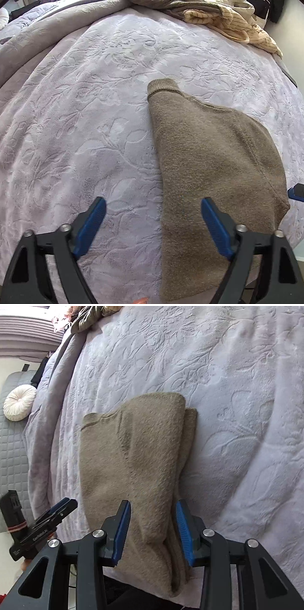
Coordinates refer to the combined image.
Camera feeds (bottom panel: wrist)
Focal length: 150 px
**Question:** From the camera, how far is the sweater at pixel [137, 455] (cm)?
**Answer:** 17.4 centimeters

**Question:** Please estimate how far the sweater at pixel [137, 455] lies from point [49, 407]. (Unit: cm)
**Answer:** 56.2 centimeters

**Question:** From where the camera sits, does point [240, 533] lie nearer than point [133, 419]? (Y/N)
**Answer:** Y

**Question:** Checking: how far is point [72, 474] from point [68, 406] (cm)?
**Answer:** 23.9 centimeters

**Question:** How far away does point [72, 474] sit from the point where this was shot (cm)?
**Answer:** 42.3 centimeters

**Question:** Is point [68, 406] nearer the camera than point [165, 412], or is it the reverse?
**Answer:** point [165, 412]

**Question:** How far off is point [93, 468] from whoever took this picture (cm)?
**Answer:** 23.9 centimeters

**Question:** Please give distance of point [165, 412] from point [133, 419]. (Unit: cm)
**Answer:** 4.7 centimeters

